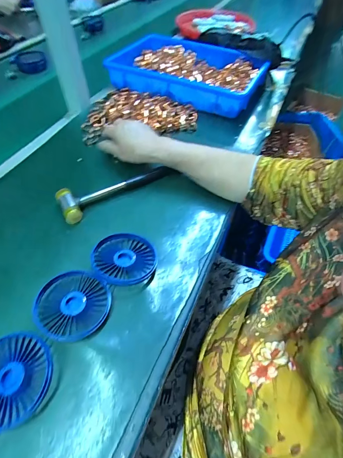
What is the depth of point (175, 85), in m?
0.67
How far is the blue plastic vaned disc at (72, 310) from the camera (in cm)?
32.1
